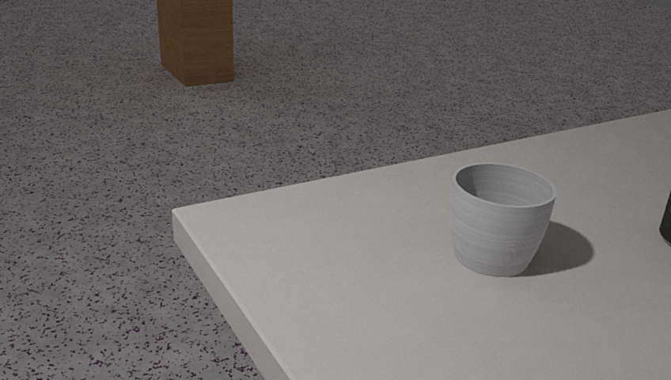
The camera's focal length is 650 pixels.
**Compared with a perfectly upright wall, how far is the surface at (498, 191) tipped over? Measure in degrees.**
roughly 4°

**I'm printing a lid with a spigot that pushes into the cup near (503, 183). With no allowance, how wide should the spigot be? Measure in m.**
roughly 0.062 m

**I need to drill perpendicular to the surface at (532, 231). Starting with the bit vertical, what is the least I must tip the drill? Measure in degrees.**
roughly 85°

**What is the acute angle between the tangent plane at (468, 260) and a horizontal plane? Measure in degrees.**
roughly 73°

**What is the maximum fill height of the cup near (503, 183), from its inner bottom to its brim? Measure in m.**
roughly 0.054 m

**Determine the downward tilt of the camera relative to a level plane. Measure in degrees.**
roughly 26°

